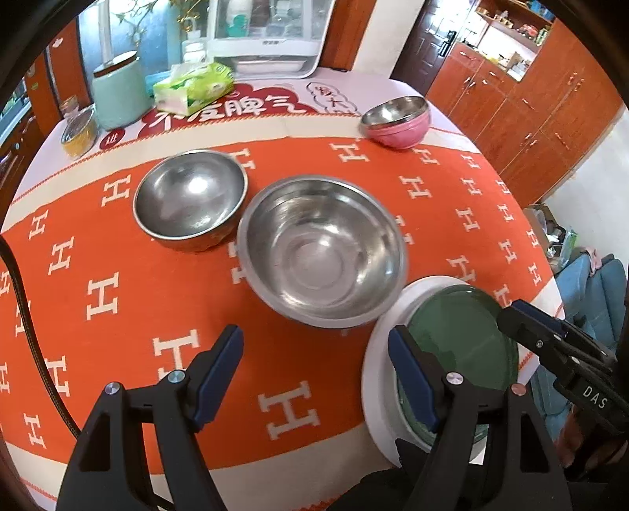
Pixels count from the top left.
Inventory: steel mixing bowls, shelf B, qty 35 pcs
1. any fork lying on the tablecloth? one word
No
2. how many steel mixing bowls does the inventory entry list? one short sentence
The entry lists 35 pcs.
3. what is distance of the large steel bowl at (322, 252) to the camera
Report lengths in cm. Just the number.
25.5
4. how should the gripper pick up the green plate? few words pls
Grip the rim gently, keep level
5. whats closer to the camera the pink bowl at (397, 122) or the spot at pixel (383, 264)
spot at pixel (383, 264)
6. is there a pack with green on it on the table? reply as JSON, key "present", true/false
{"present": true}
